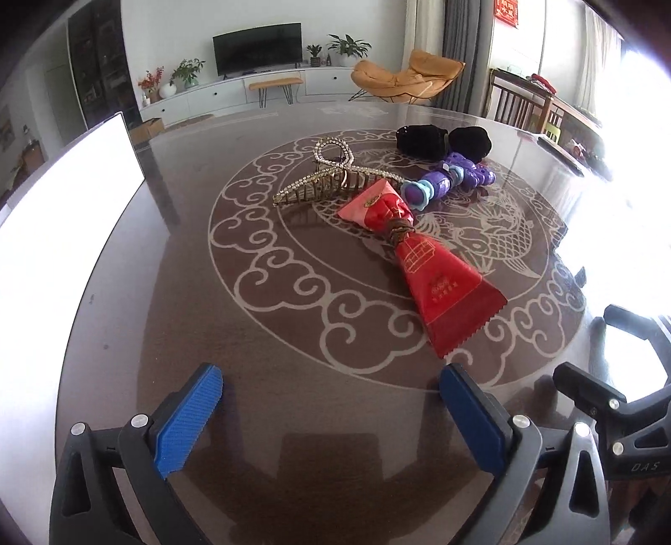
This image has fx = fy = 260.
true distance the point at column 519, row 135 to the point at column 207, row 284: 68.4 centimetres.
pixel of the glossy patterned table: column 252, row 399
